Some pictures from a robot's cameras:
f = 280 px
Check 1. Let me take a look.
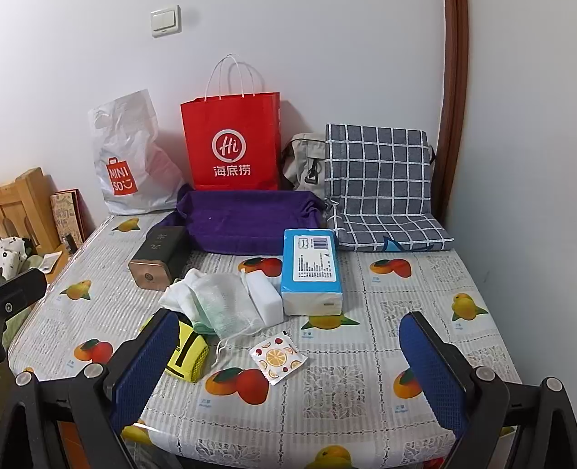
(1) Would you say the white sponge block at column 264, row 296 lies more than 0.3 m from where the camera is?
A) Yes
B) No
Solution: A
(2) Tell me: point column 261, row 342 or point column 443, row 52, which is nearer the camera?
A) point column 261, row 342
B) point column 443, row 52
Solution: A
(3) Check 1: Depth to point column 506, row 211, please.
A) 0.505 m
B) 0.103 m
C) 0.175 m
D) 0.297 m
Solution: A
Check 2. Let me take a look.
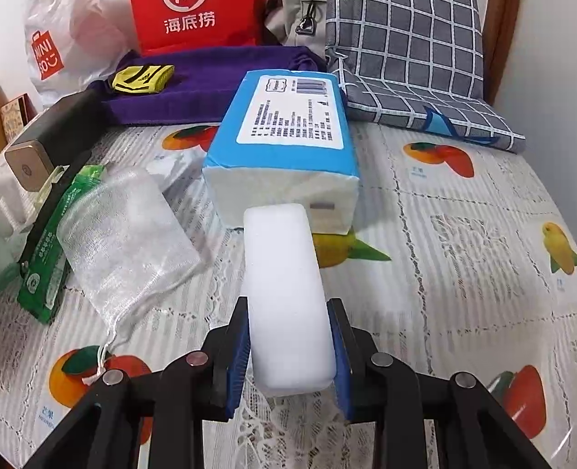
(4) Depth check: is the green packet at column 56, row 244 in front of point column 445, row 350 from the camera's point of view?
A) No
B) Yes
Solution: A
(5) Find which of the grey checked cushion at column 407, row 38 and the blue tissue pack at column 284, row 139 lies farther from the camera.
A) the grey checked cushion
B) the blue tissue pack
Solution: A
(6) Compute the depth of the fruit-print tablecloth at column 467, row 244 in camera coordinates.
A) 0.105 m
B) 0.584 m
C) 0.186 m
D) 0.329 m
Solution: C
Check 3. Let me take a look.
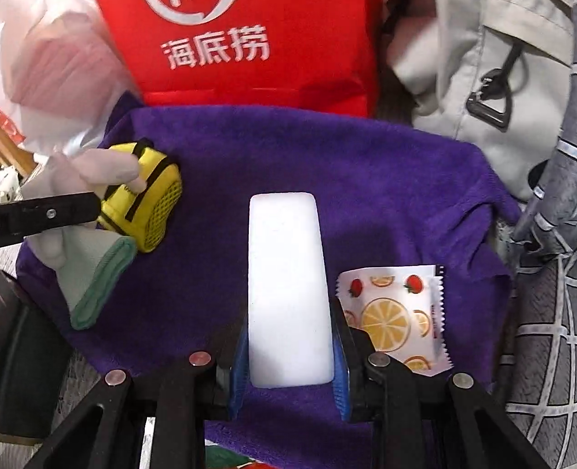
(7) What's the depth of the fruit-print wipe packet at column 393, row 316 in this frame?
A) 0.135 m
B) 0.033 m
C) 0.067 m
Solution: A
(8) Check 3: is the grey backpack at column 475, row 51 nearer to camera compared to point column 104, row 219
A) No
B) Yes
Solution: B
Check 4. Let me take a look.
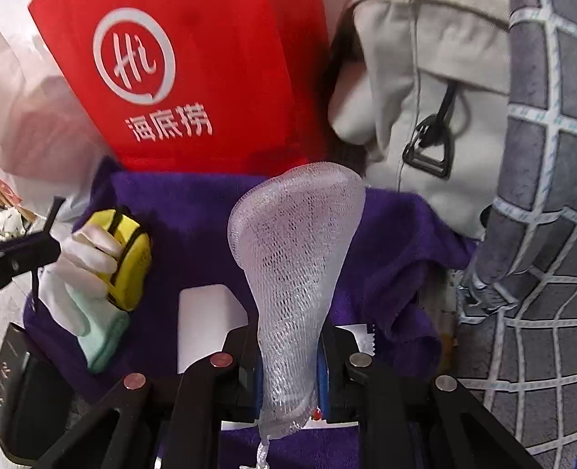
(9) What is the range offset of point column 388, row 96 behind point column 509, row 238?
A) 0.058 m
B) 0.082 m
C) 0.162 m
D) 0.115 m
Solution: A
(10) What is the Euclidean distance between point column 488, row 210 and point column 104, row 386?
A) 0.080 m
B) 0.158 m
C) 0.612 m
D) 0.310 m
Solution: D
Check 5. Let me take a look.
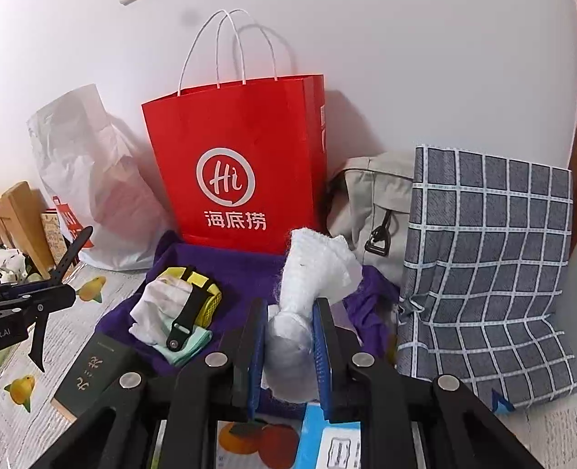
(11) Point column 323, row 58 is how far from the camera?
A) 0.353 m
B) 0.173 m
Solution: A
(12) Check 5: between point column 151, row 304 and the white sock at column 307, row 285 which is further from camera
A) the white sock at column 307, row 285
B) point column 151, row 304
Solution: B
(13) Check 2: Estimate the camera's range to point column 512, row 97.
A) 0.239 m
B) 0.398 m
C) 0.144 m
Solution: B
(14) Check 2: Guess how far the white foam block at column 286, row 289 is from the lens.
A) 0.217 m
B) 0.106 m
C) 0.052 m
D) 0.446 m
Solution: B
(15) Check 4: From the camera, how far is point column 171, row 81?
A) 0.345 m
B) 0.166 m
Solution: B
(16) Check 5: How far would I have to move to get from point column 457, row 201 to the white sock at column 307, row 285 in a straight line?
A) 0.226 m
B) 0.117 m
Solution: A
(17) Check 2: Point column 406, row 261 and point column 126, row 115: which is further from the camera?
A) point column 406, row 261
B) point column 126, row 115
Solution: B
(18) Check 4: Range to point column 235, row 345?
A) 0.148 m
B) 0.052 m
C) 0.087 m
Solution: C
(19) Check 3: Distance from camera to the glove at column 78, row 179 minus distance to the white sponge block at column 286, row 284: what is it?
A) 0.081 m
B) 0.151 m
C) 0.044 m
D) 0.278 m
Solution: C
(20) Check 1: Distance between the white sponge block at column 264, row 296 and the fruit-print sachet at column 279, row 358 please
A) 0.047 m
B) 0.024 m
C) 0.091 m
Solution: C
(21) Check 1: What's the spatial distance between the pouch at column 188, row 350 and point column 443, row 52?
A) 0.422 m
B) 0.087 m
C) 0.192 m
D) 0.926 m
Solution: D
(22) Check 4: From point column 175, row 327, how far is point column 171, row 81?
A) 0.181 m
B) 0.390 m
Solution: A
